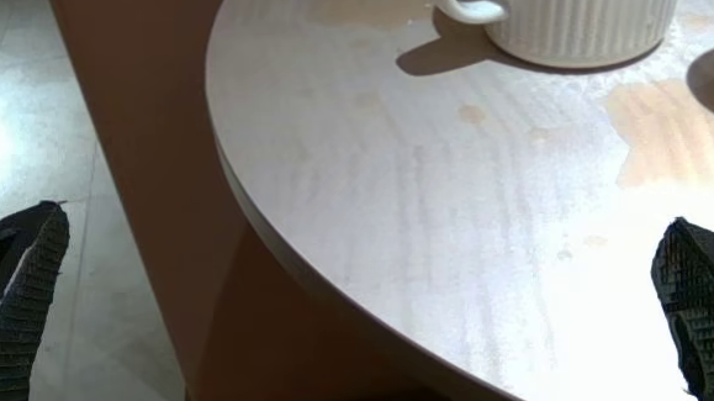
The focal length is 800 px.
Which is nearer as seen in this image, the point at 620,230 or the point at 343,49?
the point at 620,230

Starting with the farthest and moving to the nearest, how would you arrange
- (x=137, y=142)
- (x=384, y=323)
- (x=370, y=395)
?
(x=370, y=395) → (x=137, y=142) → (x=384, y=323)

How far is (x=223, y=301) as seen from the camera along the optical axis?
934 mm

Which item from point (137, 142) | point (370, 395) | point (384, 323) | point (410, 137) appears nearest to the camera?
point (384, 323)

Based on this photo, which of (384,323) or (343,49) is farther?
(343,49)

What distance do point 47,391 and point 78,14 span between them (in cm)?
64.2

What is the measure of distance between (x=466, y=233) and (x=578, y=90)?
0.373ft

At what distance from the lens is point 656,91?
38.8cm

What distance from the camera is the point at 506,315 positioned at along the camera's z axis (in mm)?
289

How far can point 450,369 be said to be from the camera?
10.75 inches

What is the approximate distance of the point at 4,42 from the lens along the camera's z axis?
1849 millimetres

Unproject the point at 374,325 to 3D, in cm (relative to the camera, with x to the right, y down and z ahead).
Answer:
(0.6, 4.6, 29.4)

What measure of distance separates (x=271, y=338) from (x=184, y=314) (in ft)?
0.366

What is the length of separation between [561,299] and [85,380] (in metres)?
0.986

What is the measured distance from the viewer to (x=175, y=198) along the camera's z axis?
0.847 metres

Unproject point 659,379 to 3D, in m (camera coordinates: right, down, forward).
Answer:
(0.097, 0.058, 0.262)

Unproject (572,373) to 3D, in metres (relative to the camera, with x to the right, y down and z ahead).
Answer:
(0.071, 0.057, 0.266)

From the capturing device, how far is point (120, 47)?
73.4 centimetres

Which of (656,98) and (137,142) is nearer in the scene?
(656,98)

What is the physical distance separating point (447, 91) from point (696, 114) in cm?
11.1

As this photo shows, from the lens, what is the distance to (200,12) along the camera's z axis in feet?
2.374

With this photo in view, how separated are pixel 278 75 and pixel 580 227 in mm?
181

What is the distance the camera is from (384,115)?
1.279 ft
